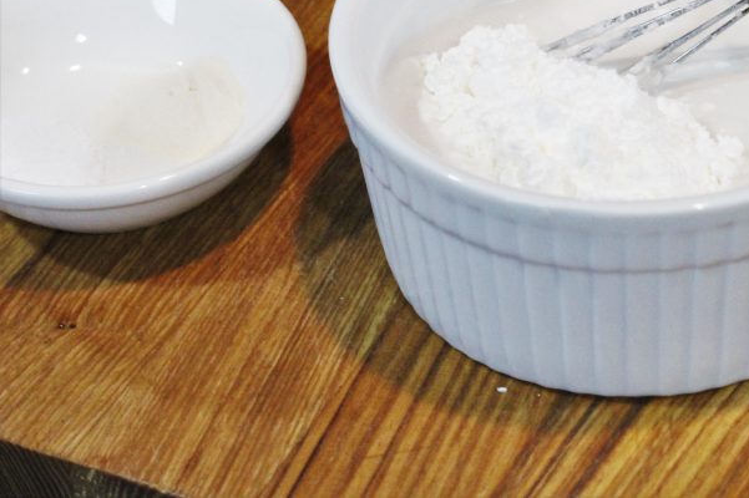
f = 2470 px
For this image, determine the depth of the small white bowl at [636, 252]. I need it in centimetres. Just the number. 39.4
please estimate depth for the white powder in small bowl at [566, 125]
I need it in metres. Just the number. 0.413
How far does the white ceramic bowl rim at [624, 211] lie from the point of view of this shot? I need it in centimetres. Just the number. 38.7
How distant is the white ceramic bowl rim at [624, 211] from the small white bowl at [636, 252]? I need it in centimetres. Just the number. 1.0
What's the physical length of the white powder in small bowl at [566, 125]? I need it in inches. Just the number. 2.2
